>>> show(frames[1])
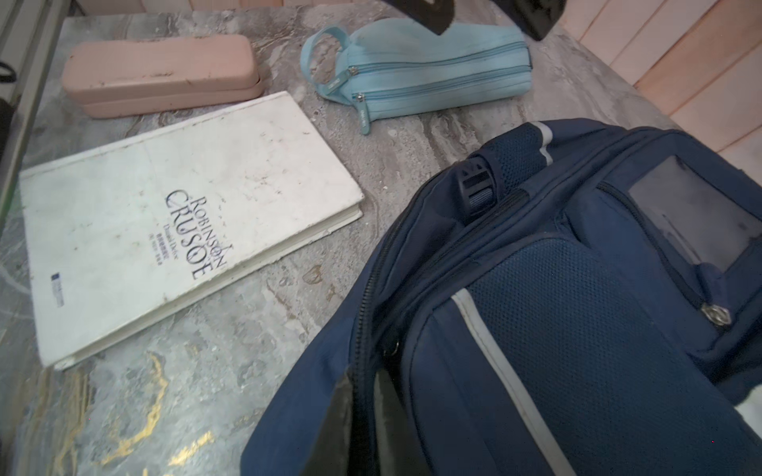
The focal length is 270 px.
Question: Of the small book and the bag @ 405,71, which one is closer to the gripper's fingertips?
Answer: The small book.

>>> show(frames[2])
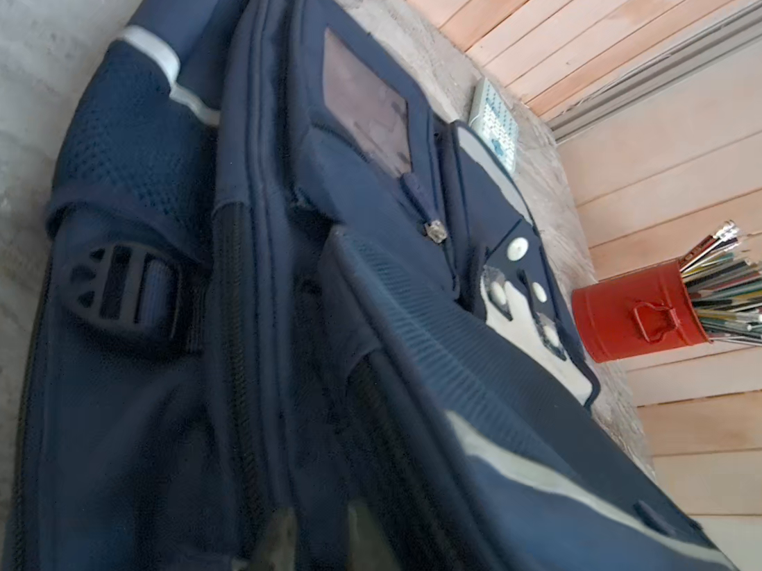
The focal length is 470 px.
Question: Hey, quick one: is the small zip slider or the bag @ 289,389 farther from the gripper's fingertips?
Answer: The small zip slider.

